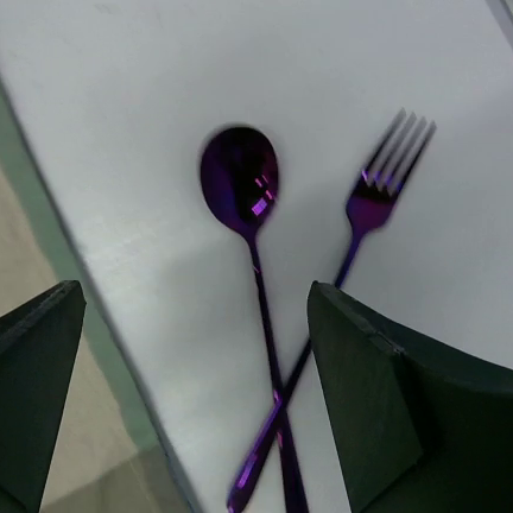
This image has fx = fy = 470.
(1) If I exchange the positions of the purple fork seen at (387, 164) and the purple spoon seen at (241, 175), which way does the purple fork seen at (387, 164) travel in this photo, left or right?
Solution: Left.
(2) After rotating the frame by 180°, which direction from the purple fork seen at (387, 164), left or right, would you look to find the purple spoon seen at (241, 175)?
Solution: Right.
